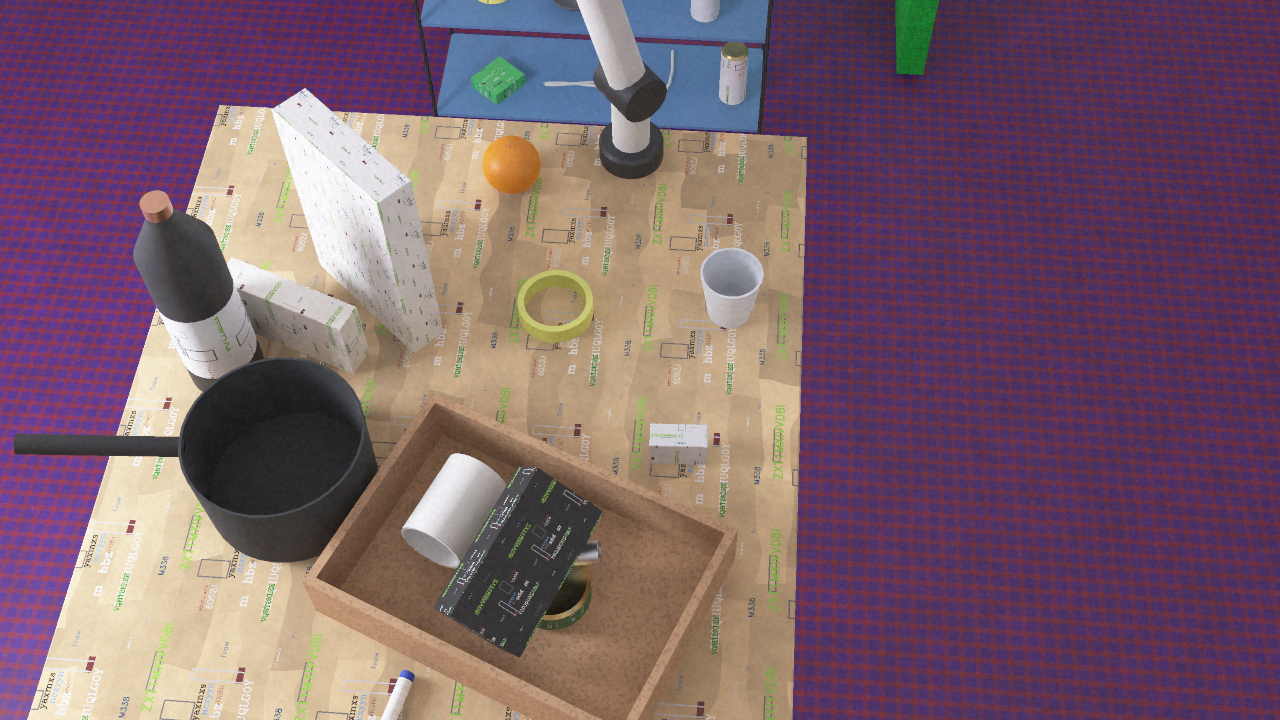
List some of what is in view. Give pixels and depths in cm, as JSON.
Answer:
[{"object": "box", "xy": [300, 317], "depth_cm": 172.0}]

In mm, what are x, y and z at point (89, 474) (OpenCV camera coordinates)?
(-943, 196, 2551)

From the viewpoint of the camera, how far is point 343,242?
5.686 feet

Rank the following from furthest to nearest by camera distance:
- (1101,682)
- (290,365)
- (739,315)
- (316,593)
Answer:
(1101,682) → (739,315) → (290,365) → (316,593)

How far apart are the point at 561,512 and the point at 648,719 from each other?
0.757 ft

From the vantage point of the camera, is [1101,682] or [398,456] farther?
[1101,682]

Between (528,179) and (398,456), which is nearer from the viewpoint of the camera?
(398,456)

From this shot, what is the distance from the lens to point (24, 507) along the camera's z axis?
99.10 inches

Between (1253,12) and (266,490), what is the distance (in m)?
2.403

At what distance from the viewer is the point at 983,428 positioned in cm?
258.5

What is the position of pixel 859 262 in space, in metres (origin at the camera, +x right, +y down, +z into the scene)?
(0.410, -0.182, 2.782)

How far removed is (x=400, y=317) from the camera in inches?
68.71

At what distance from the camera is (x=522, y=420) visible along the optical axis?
1.744m

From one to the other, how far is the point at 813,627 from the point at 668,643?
921 mm

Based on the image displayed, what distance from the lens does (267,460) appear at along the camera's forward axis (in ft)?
5.620

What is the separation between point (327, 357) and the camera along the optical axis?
177.5 cm

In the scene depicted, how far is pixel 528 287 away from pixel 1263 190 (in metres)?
1.716

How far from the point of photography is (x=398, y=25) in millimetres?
3129
